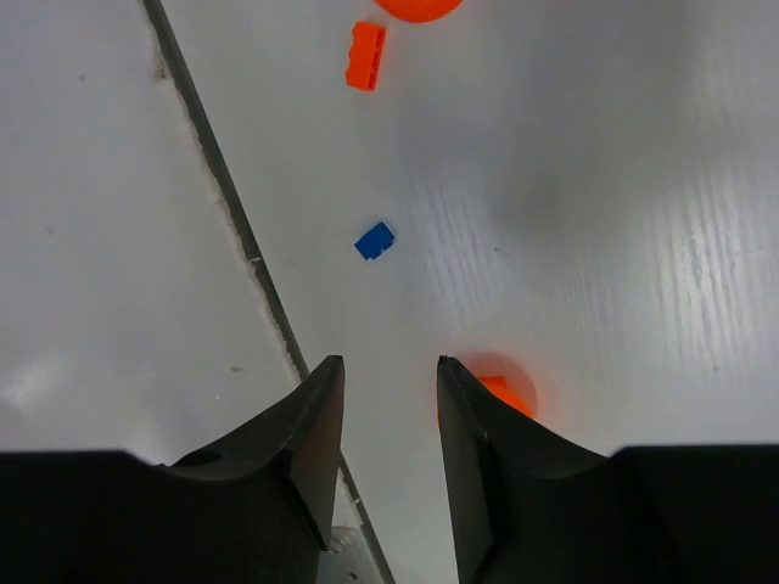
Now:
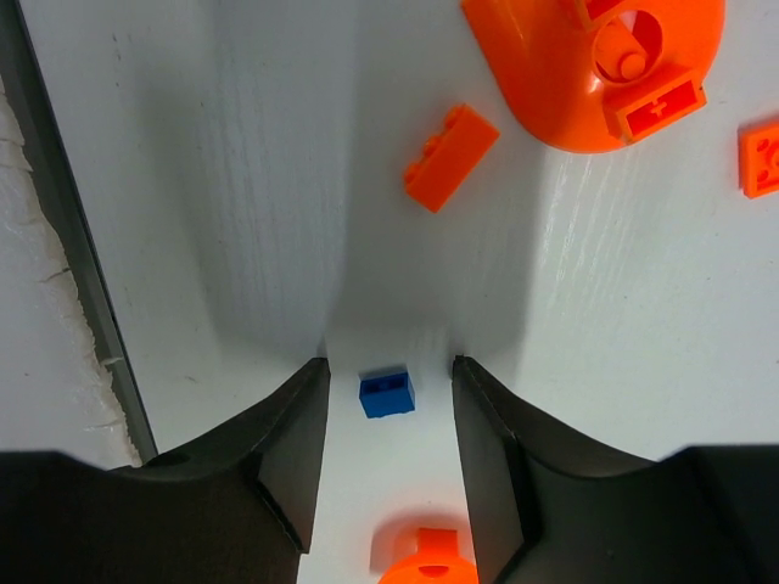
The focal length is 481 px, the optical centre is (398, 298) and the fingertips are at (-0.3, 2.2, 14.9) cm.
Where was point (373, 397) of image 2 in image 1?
[365, 242]
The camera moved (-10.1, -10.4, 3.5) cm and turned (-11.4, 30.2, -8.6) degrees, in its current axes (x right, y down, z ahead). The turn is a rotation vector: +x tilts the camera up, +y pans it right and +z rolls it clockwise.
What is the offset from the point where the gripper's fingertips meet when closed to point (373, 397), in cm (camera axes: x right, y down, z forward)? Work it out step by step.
In image 1: (365, 242)
Lens distortion: small
With the camera's turn undone = (365, 242) rotated by (11.4, -30.2, 8.6) degrees = (83, 89)
Disparity in y = 89 - 397 = -308 px
Pixels from centre = 89 - 298 = -209 px
Depth = (focal length * move down - pixels from centre * move ahead) / disparity = (481 * (-10.4) - (-209) * 3.5) / (-308) = (-5002.4 - (-731.5)) / (-308) = -4270.9 / (-308) = 13.9 cm
Right of the camera = (x - centre x) * depth / focal length = (373 - 398) * 13.9 / 481 = -0.7 cm
Down from the camera = (y - centre y) * depth / focal length = (397 - 298) * 13.9 / 481 = 2.9 cm
Offset = (right, down, depth) - fingertips = (-0.7, 2.9, 13.9) - (-0.3, 2.2, 14.9) = (-0.4, 0.7, -1.0) cm
Between the fingers? yes
